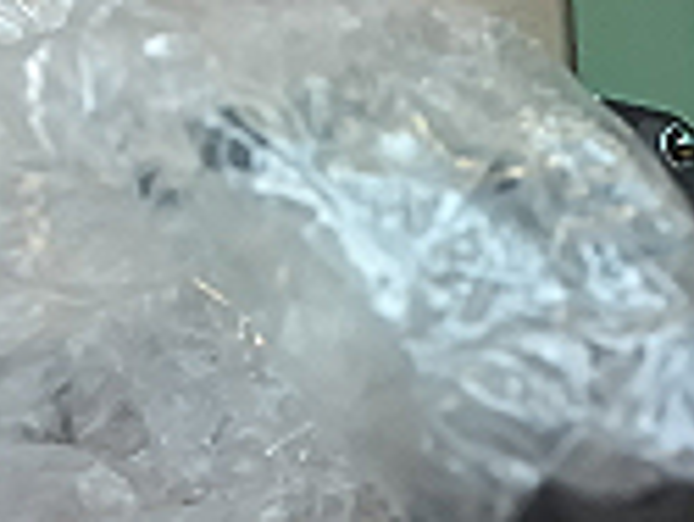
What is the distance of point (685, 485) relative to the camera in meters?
0.067

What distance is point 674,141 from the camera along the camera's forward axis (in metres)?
0.614

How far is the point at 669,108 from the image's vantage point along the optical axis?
69.6cm

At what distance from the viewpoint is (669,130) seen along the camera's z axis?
2.026 feet

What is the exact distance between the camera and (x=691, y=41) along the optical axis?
676 millimetres

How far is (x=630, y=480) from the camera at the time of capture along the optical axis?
73 millimetres
